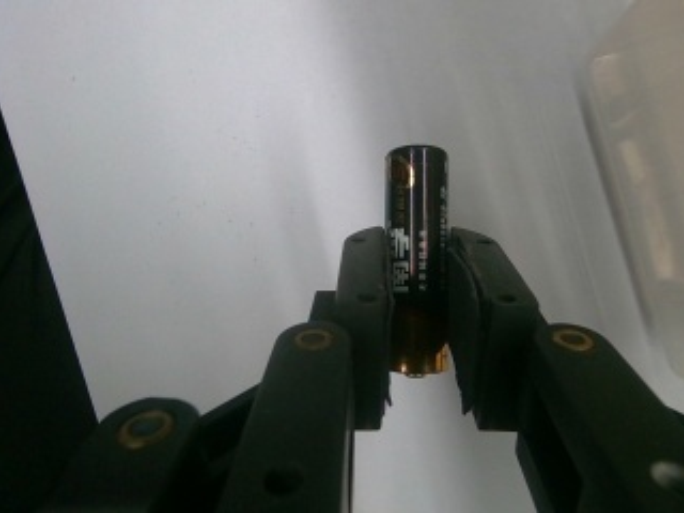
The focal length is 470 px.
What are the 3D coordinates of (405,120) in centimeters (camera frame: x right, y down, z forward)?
(2.4, -5.2, 17.6)

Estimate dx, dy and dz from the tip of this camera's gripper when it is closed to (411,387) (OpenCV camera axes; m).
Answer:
(0.008, 0.043, 0.063)

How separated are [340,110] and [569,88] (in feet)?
0.291

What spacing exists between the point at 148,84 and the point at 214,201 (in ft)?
0.168

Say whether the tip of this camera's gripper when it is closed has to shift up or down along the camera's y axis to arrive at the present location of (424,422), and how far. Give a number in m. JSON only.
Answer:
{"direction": "down", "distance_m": 0.056}

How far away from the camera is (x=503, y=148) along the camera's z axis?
0.174m

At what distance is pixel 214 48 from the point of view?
7.08 inches

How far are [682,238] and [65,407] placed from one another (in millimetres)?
271

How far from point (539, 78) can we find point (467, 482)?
0.157 metres

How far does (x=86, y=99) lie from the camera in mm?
182

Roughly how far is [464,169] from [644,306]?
3.43 inches

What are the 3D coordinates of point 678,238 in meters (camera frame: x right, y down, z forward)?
(0.130, -0.007, 0.169)

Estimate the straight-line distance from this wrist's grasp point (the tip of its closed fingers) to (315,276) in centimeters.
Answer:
7.1

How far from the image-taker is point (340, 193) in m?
0.177

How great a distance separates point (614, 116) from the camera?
0.171 metres

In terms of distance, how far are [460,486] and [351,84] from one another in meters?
0.158

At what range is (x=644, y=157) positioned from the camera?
0.170 metres

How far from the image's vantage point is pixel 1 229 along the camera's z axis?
263 mm

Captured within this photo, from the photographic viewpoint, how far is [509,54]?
174 mm

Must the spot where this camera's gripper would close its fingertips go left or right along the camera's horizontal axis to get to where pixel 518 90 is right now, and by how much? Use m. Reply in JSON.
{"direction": "right", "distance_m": 0.050}

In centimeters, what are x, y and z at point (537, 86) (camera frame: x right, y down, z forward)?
(7.5, -6.6, 17.3)

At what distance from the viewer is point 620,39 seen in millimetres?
171
